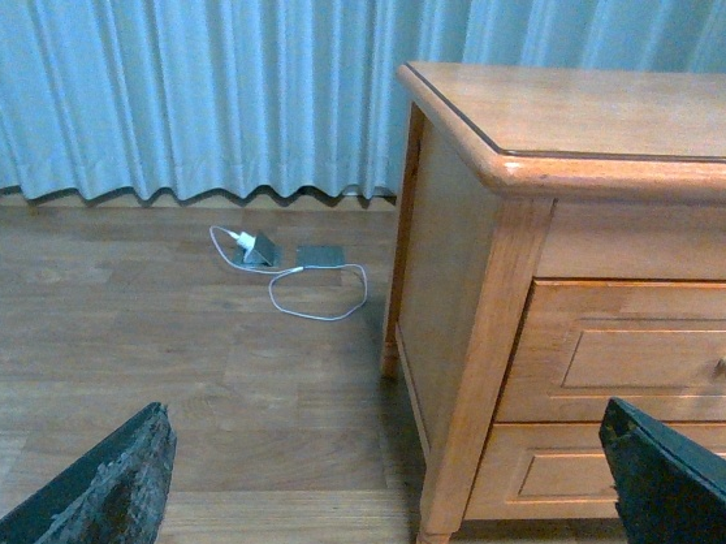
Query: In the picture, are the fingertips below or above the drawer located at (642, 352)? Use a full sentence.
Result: The fingertips appear below the drawer located at (642, 352) in the picture.
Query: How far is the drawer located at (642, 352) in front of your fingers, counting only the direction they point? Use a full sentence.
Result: Looking down the gripper's axis, the fingertips are behind the drawer located at (642, 352) by 28.4 cm.
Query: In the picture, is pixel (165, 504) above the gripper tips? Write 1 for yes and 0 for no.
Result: 0.
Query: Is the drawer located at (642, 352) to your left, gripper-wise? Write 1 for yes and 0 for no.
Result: 0
